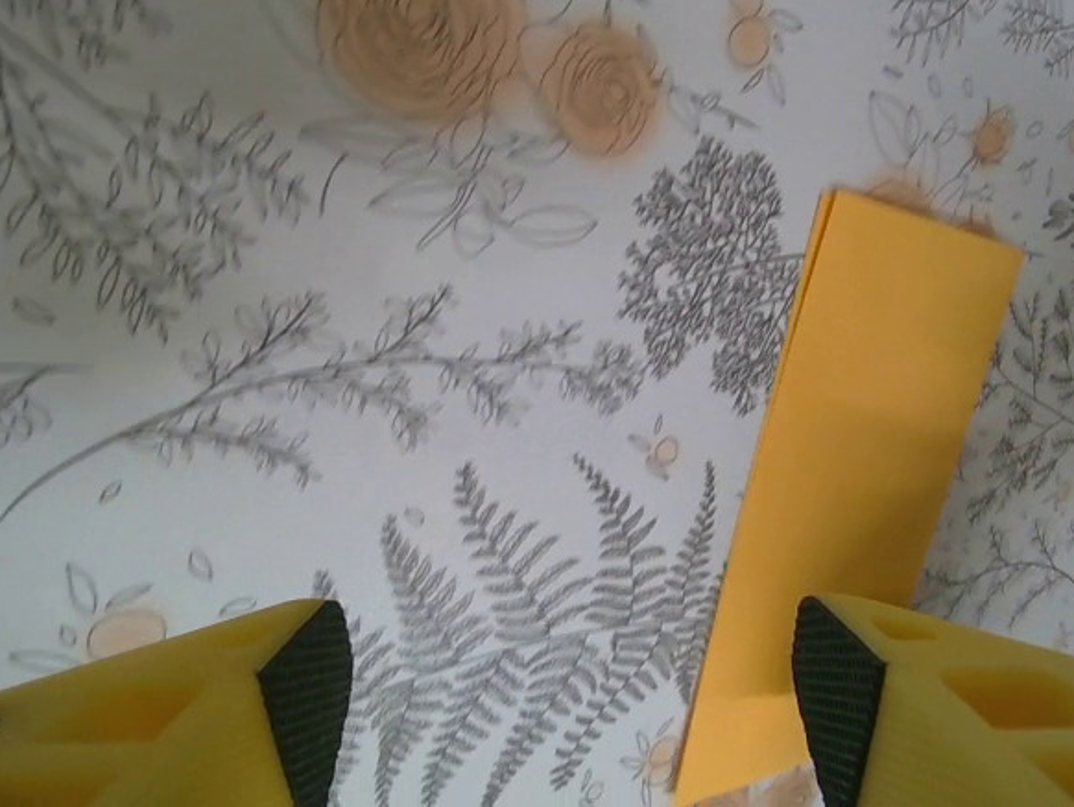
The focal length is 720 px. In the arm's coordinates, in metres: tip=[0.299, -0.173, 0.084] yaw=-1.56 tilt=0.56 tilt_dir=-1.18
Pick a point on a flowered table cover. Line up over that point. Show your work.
Flowered table cover: pixel (381, 239)
Going straight down, the gripper lands at: (402, 457)
Offset right in the image ≈ -0.002 m
Offset up in the image ≈ 0.046 m
Image right, in the arm's axes = (cos(yaw), sin(yaw)) = (cos(-1.56), sin(-1.56)) = (0.011, -1.000)
Image up, in the arm's axes = (-sin(yaw), cos(yaw)) = (1.000, 0.011)
Move = offset right × image right + offset up × image up = -0.002 × (0.011, -1.000) + 0.046 × (1.000, 0.011) = (0.046, 0.003) m
Goal = tip + move = (0.299, -0.173) + (0.046, 0.003) = (0.345, -0.170) m
Distance to move = √(0.046² + 0.003²) = 0.046 m
Lined up before the move (within 0.02 m)? 0.046 ≥ 0.02, so no
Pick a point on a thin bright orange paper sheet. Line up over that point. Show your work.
Thin bright orange paper sheet: pixel (903, 294)
Going straight down, the gripper lands at: (402, 457)
Offset right in the image ≈ 0.155 m
Offset up in the image ≈ 0.021 m
Image right, in the arm's axes = (cos(yaw), sin(yaw)) = (cos(-1.56), sin(-1.56)) = (0.011, -1.000)
Image up, in the arm's axes = (-sin(yaw), cos(yaw)) = (1.000, 0.011)
Move = offset right × image right + offset up × image up = 0.155 × (0.011, -1.000) + 0.021 × (1.000, 0.011) = (0.023, -0.155) m
Goal = tip + move = (0.299, -0.173) + (0.023, -0.155) = (0.322, -0.328) m
Distance to move = √(0.023² + (-0.155)²) = 0.157 m
Lined up before the move (within 0.02 m)? 0.157 ≥ 0.02, so no
